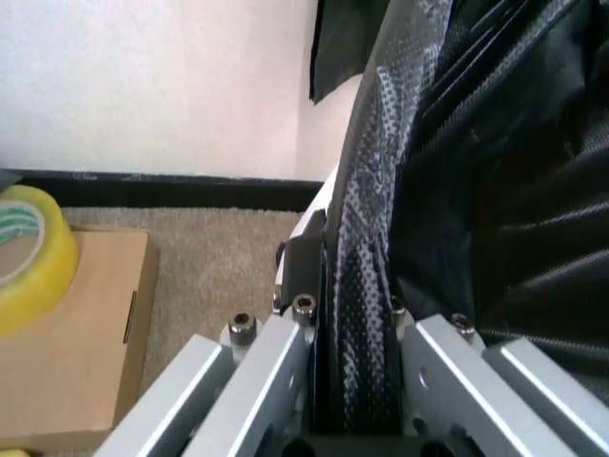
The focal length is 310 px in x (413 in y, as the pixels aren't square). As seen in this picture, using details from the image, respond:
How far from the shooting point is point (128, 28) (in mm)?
330

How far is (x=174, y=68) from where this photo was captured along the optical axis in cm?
36.2

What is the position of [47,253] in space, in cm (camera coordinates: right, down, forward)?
(-27.4, 1.8, 32.7)

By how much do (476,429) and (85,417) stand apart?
367 mm

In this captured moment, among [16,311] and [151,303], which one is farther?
[151,303]

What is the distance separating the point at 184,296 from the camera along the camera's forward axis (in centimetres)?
44.5

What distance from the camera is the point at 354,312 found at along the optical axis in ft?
0.289

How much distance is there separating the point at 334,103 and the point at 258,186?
0.158m

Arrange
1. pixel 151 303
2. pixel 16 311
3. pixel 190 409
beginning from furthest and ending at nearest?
pixel 151 303
pixel 16 311
pixel 190 409

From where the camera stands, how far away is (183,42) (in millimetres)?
345

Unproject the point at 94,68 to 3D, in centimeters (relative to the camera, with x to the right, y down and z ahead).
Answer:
(-24.0, -14.1, 35.1)

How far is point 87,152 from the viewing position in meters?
0.425

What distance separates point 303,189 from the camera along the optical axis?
0.514 metres

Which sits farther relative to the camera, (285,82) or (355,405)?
(285,82)

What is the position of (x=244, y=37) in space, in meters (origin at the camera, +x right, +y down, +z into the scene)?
(-0.066, -0.165, 0.348)

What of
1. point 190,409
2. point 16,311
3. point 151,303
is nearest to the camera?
point 190,409

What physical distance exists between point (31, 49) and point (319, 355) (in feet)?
1.387

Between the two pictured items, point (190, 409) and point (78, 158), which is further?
point (78, 158)

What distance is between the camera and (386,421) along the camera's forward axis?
0.085 m

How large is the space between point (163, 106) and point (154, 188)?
12.2 cm

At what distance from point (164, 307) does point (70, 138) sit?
21.0 centimetres

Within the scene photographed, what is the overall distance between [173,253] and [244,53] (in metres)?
0.250

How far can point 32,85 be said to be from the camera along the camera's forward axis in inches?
14.01
